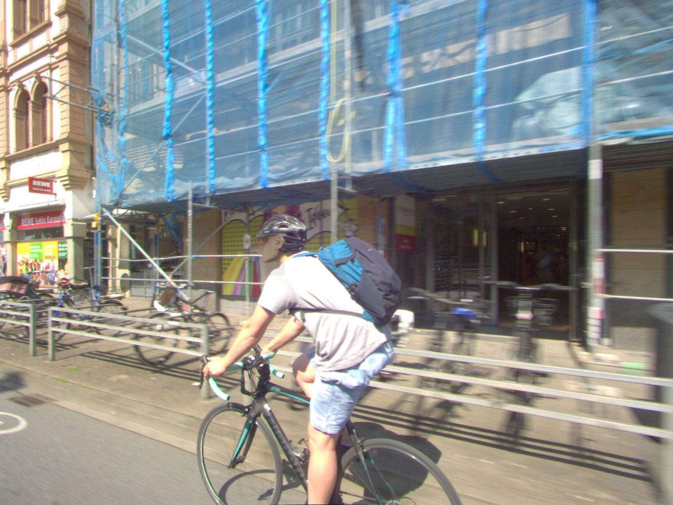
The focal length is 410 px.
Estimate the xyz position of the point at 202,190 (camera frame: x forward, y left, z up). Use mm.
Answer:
(7849, 2577, 1154)

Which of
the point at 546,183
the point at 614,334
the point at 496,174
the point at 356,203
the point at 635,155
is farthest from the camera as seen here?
the point at 356,203

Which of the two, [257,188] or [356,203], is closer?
[257,188]

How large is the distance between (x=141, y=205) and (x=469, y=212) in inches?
348

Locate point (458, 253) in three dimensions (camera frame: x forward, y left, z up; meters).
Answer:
(13.35, -3.86, -0.05)

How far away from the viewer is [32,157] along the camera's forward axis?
15138mm

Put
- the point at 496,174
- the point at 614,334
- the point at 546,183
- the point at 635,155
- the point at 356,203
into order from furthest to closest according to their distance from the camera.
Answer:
the point at 356,203 → the point at 546,183 → the point at 614,334 → the point at 496,174 → the point at 635,155

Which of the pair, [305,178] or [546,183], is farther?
[546,183]

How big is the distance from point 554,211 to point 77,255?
16.5m

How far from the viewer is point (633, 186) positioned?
6.17m

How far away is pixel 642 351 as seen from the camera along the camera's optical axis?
19.8 ft

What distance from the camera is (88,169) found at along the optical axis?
14.0 metres

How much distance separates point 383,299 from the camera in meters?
2.24

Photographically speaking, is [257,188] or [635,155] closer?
[635,155]

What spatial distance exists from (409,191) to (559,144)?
7.98ft

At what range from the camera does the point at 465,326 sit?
13.4 feet

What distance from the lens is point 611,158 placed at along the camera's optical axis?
524 centimetres

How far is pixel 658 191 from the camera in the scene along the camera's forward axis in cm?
603

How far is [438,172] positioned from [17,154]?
16824mm

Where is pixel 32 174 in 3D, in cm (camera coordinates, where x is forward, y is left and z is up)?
(1514, 1148, 281)

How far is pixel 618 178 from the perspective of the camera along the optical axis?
6.28 meters

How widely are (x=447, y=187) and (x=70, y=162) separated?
12.9m

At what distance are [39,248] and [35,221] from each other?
3.38 feet
